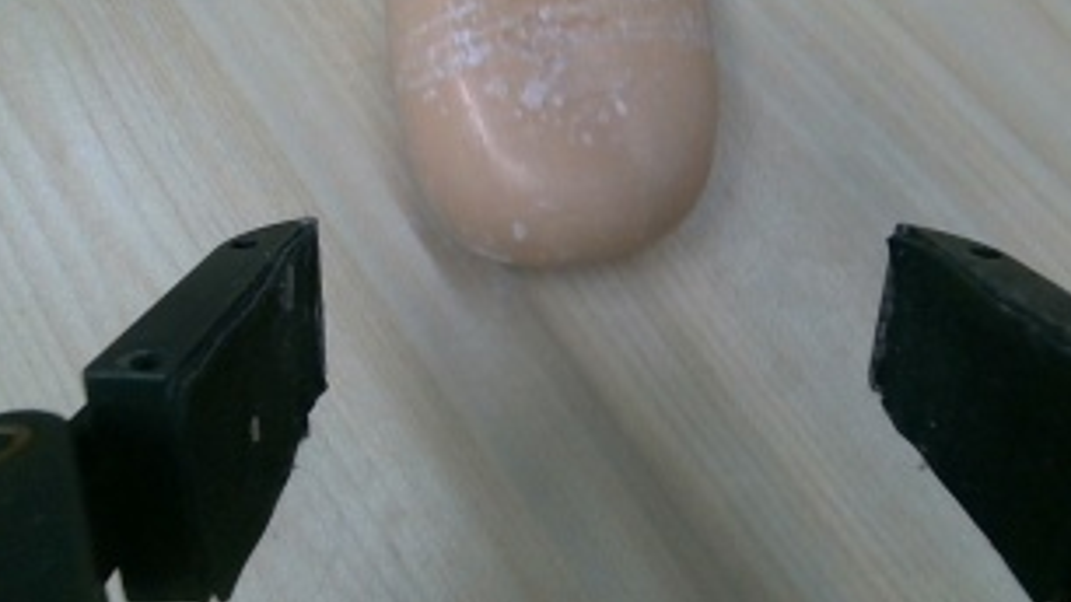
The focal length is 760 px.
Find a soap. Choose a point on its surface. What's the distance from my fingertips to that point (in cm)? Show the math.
Where the fingertips would meet: pixel (584, 250), depth ≈ 11.2 cm
Soap: pixel (547, 22), depth ≈ 12.8 cm
Ahead = object depth - fingertip depth = 12.8 - 11.2 = 1.6 cm
Right of the fingertips ≈ -0.5 cm
Down from the fingertips ≈ -3.7 cm
Straight-line distance = sqrt(ahead^2 + right^2 + down^2) = sqrt(1.6^2 + (-0.5)^2 + (-3.7)^2) = 4.1 cm
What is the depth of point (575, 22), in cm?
12.8
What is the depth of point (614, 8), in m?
0.129
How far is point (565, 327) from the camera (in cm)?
14.4
